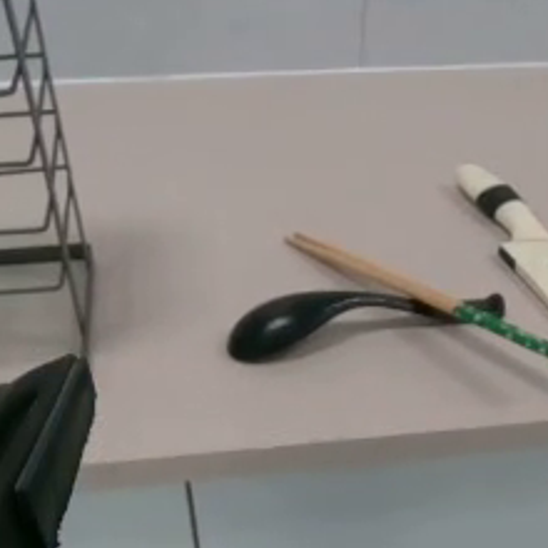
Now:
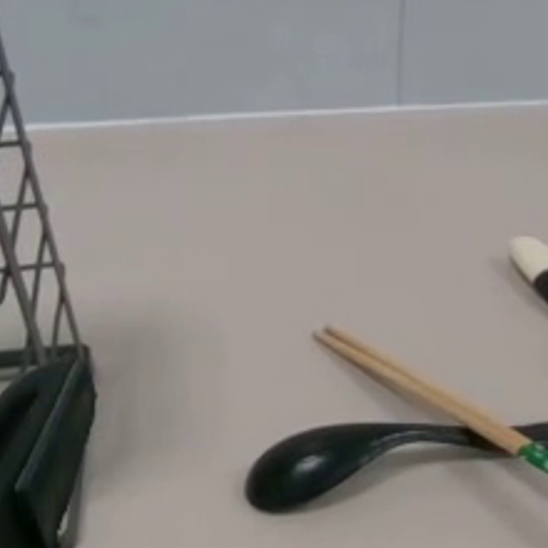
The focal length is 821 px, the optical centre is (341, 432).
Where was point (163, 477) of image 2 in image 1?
[157, 339]
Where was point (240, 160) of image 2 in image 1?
[218, 109]
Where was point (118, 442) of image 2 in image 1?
[118, 315]
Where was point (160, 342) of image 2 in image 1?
[152, 245]
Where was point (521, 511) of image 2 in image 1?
[457, 361]
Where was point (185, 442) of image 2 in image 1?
[175, 315]
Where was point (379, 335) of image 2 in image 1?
[342, 239]
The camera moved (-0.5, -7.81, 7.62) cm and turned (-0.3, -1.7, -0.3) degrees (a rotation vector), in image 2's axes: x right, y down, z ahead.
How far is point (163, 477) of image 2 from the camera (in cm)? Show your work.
In image 1: (157, 339)
Lens distortion: small
With the camera's turn undone = (157, 339) rotated by (0.3, 1.7, 0.3) degrees = (183, 334)
Disparity in y = 334 - 477 = -143 px
Pixels from centre = 334 - 432 = -98 px
Depth = (focal length * move down - pixels from centre * move ahead) / disparity = (821 * (-7.81) - (-98) * 7.62) / (-143) = (-6412.01 - (-746.76)) / (-143) = -5665.25 / (-143) = 39.6 cm
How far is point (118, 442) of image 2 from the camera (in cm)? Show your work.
In image 1: (118, 315)
Lens distortion: small
With the camera's turn undone = (118, 315) rotated by (0.3, 1.7, 0.3) degrees = (144, 310)
Disparity in y = 310 - 442 = -132 px
Pixels from centre = 310 - 432 = -122 px
Depth = (focal length * move down - pixels from centre * move ahead) / disparity = (821 * (-7.81) - (-122) * 7.62) / (-132) = (-6412.01 - (-929.64)) / (-132) = -5482.37 / (-132) = 41.5 cm
